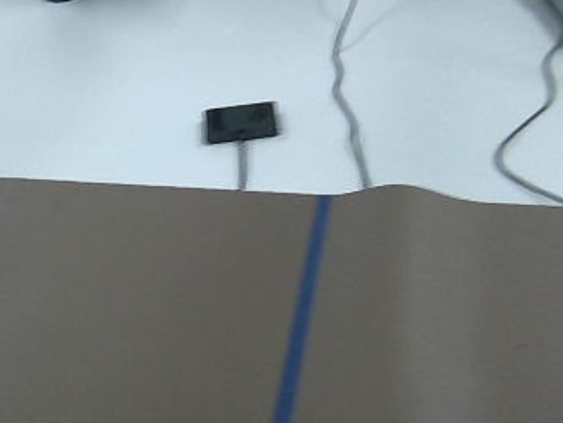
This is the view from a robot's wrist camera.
Depth reading at pixel (426, 418)?
The depth of pixel (426, 418) is 0.414 m.
how much deeper in the frame is pixel (344, 132) than pixel (325, 308)
The front-to-back separation from pixel (325, 308) back to pixel (344, 132) is 0.317 m.
closest to cam between pixel (281, 119) and pixel (208, 373)?
For pixel (281, 119) versus pixel (208, 373), closer to the camera is pixel (208, 373).
Of pixel (117, 346) and pixel (131, 154), which is a longer way from the camera?
Seen from the camera, of pixel (117, 346) and pixel (131, 154) the further one is pixel (131, 154).
